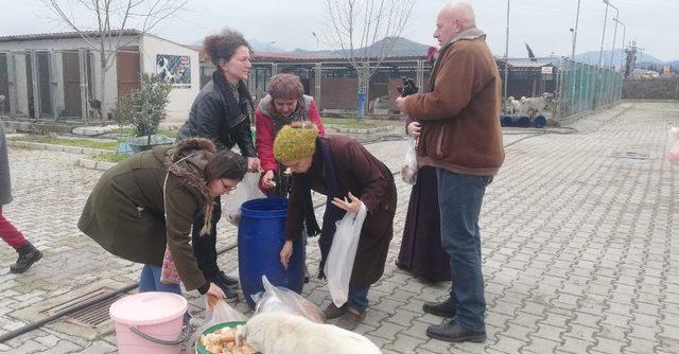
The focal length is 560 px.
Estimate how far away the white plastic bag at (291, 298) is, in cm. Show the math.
Opposite edges: (264, 290), (323, 322)
Actual size ~ 37.1 cm
Size in pixels = sqrt((323 - 264)**2 + (322 - 290)**2) = 67 px
Depth = focal length * actual size / size in pixels = 560 * 37.1 / 67 = 310.1 cm
